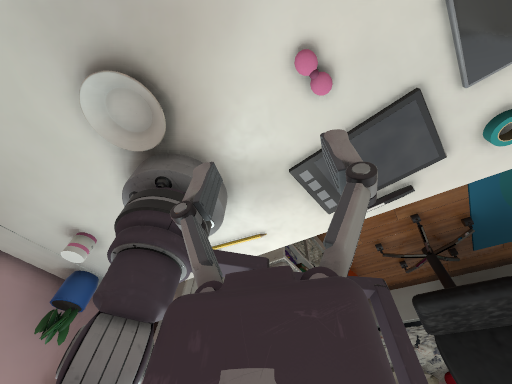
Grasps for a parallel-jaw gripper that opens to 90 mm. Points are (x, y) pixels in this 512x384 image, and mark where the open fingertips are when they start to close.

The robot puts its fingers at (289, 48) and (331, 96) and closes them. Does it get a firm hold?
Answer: Yes

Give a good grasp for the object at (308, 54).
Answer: [[298, 85], [328, 58]]

